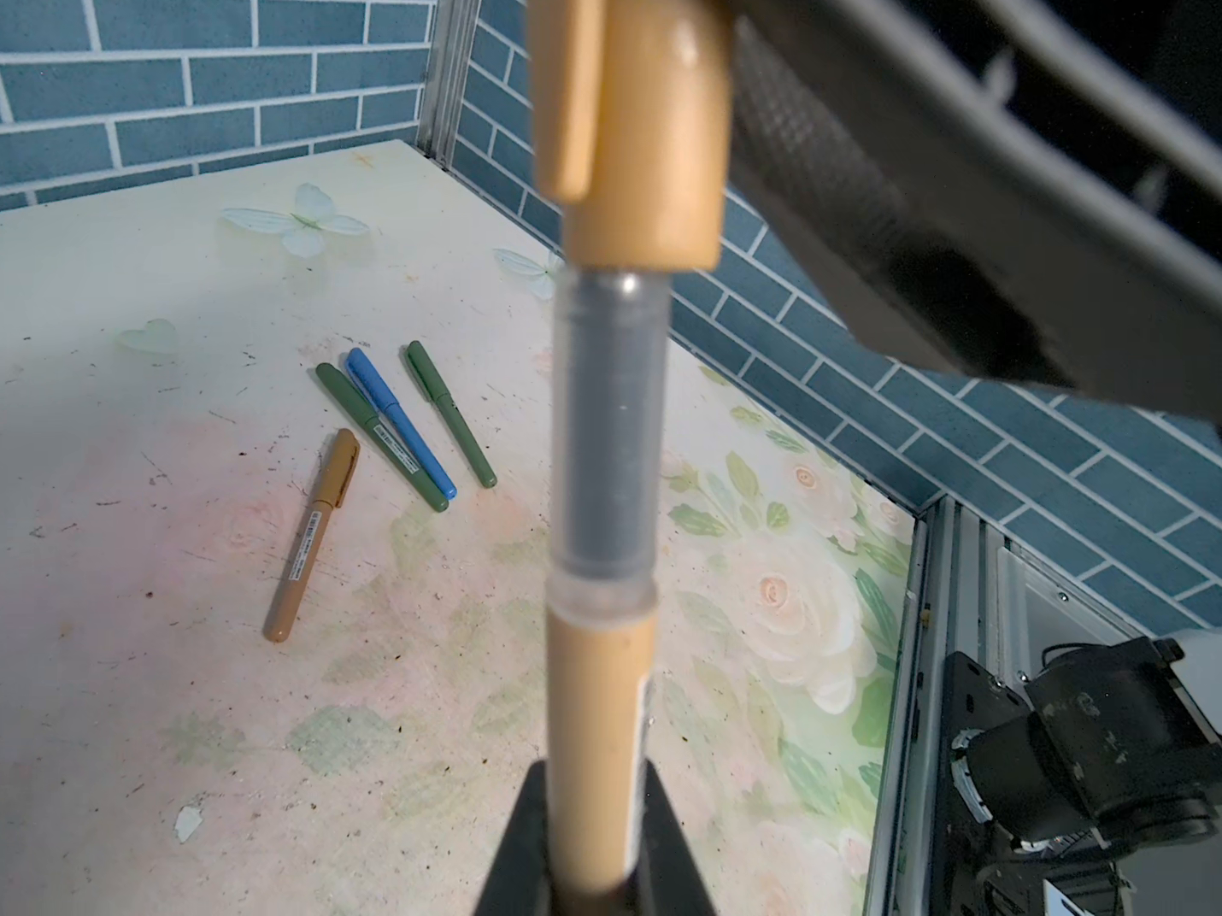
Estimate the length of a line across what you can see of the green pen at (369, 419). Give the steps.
True size ≈ 14.0 cm
Edge pixels: (320, 364), (447, 506)
Apparent size = √((447 - 320)² + (506 - 364)²) = 191 px
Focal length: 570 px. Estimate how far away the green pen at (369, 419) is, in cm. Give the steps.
Distance = focal length × true size / apparent size = 570 × 14.0 / 191 = 41.8 cm
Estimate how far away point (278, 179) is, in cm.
54.3
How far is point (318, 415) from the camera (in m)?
0.40
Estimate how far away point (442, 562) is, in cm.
36.3
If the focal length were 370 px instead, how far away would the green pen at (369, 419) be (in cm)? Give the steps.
Distance = focal length × true size / apparent size = 370 × 14.0 / 191 = 27.1 cm
